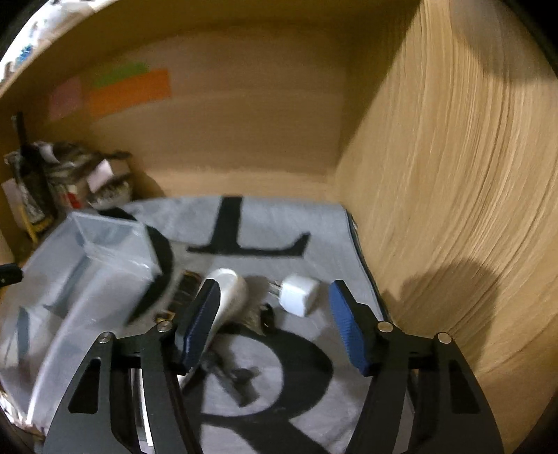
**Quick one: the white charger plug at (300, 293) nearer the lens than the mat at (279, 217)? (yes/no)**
Yes.

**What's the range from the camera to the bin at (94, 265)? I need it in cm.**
24.0

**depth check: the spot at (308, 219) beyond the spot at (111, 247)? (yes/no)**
Yes.

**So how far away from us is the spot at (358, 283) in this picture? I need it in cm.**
24.8

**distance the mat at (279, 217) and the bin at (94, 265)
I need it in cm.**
31.0

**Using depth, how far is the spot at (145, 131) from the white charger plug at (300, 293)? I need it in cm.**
40.3

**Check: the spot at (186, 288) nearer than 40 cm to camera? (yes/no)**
Yes.

